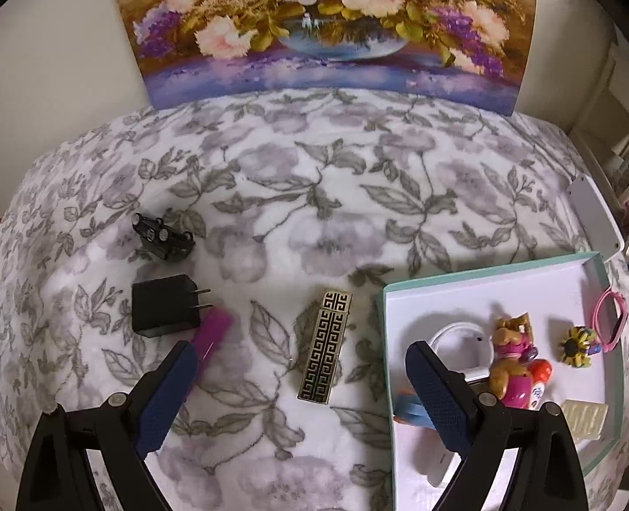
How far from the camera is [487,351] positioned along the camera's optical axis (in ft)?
0.511

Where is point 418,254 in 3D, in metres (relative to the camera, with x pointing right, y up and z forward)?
(0.086, 0.002, 0.211)

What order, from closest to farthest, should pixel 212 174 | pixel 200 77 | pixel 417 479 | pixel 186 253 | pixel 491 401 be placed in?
pixel 491 401 → pixel 417 479 → pixel 186 253 → pixel 212 174 → pixel 200 77

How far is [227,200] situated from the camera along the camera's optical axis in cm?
23.9

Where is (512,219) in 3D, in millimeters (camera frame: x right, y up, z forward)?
(210, 41, 224)

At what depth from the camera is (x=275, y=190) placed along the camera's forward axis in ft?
0.795

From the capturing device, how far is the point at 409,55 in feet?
0.880

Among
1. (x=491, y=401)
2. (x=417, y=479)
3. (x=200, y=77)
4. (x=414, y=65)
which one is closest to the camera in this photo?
(x=491, y=401)

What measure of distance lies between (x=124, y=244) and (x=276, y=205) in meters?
0.170

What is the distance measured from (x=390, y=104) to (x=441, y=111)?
75mm

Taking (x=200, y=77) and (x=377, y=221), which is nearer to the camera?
(x=377, y=221)

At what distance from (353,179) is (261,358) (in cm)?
17.8

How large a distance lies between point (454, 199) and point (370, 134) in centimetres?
11.6

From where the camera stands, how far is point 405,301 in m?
0.193

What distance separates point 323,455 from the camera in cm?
14.9

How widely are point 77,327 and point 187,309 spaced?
16.1 centimetres

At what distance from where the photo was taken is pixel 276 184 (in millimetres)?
245

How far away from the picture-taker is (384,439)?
0.498 ft

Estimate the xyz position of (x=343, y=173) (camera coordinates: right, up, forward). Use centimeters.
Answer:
(2.9, 8.0, 25.0)

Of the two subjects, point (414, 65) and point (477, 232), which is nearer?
point (477, 232)

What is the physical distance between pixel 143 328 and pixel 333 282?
0.497 feet

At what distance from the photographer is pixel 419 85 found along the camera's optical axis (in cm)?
30.4

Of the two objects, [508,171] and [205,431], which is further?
[508,171]
